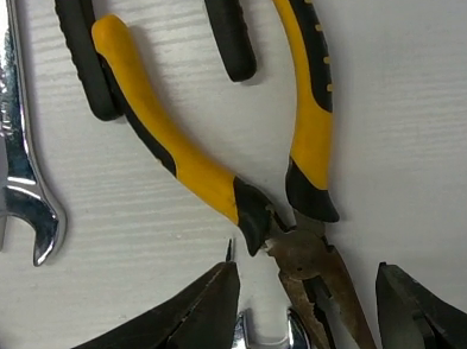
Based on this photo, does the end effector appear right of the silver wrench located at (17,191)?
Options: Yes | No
Yes
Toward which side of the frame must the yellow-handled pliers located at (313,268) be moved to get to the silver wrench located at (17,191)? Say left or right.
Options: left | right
left
